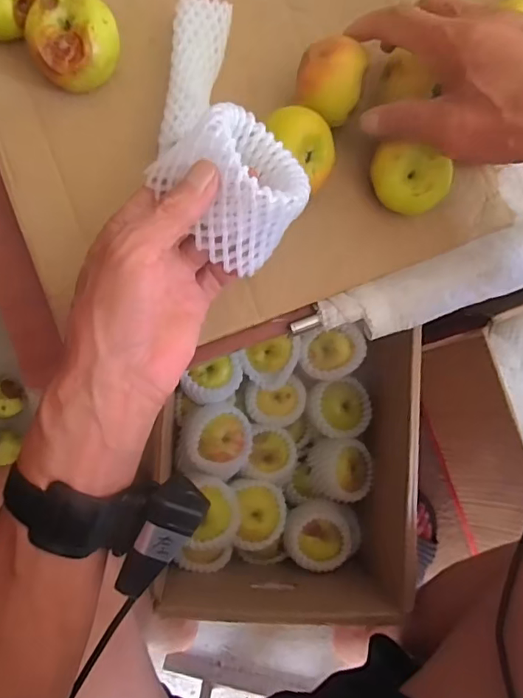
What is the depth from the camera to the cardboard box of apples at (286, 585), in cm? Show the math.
Edge pixels: (378, 339), (378, 625)
True size across the view ≈ 34.1 cm
Apparent size = 625 − 339 = 286 px
Focal length ≈ 520 px
Depth = focal length × true size ÷ apparent size = 520 × 34.1 ÷ 286 = 62.0 cm
